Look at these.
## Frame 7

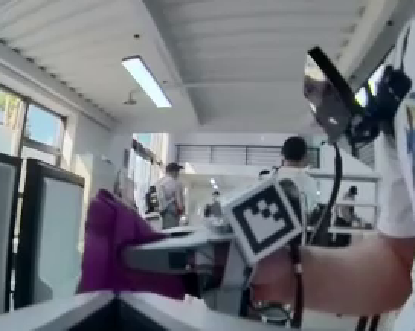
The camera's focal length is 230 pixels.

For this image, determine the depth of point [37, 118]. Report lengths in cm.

265 cm.

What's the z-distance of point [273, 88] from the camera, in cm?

314 cm.

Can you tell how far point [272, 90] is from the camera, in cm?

319 cm.

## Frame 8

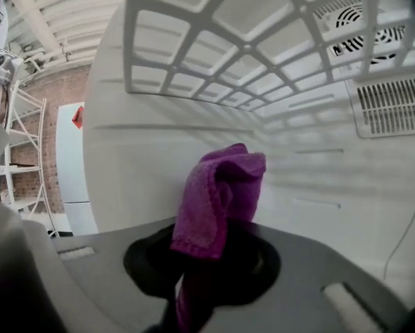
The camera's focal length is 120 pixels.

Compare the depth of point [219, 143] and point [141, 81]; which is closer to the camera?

Point [141, 81].

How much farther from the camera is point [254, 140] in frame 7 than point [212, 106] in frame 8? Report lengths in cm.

423 cm.

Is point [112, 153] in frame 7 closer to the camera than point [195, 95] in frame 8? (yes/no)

No.

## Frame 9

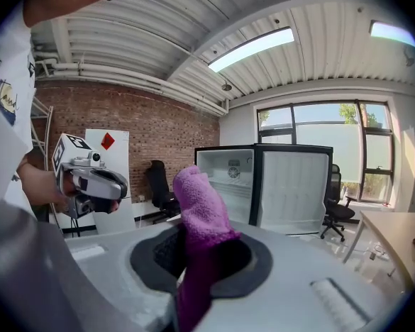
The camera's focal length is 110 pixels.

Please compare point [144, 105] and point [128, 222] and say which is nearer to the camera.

Point [128, 222].

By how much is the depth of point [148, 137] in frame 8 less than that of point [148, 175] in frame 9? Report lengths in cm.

138 cm.

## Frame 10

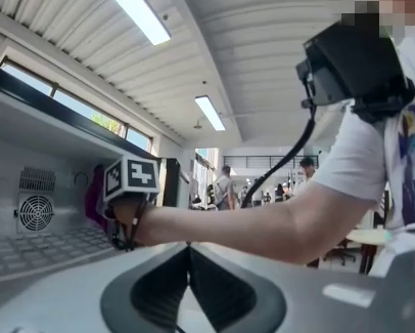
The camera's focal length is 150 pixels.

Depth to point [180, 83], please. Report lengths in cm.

212 cm.

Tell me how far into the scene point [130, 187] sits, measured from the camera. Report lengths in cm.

21 cm.

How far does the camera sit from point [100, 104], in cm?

210 cm.

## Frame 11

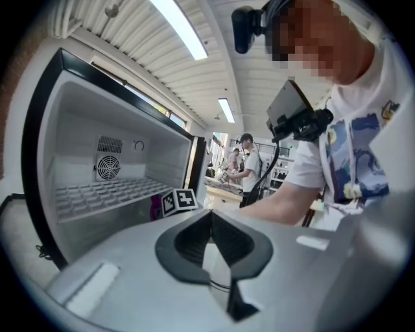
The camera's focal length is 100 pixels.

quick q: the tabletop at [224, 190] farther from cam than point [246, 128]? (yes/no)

No.

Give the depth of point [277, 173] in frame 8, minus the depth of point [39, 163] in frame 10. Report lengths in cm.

-5 cm.

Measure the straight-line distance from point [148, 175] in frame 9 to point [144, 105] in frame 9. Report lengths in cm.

123 cm.

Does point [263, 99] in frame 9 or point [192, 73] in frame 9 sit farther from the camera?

Point [263, 99] in frame 9.

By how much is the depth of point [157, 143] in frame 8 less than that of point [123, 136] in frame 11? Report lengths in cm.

18 cm.

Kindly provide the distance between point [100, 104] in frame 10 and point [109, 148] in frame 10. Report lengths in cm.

271 cm.

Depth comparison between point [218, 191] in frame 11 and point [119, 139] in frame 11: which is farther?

Point [218, 191] in frame 11.

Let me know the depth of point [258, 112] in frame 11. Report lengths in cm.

234 cm.

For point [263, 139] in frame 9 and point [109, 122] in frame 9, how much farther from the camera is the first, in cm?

132 cm.

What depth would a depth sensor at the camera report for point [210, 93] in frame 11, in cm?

206 cm.

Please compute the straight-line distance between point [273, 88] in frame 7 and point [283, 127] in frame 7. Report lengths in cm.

110 cm.

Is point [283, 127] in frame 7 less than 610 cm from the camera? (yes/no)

Yes.

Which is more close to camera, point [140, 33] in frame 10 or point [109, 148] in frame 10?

Point [109, 148] in frame 10.

